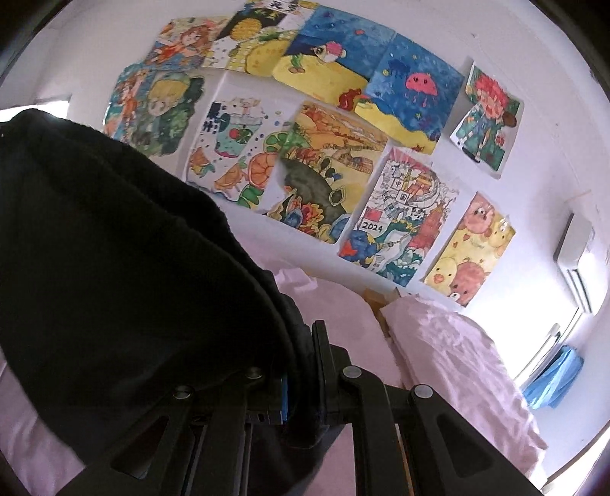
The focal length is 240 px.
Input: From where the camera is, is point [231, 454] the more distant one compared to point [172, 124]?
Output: no
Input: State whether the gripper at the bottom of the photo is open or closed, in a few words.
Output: closed on black fabric
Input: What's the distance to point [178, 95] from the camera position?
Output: 517 mm
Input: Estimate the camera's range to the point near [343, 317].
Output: 506 mm
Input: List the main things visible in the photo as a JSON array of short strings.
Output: ["colorful drawings", "white wall", "black fabric", "pink bedding", "black gripper", "white wall-mounted unit", "blue hanging item"]
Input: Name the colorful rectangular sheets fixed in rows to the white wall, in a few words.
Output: colored drawings
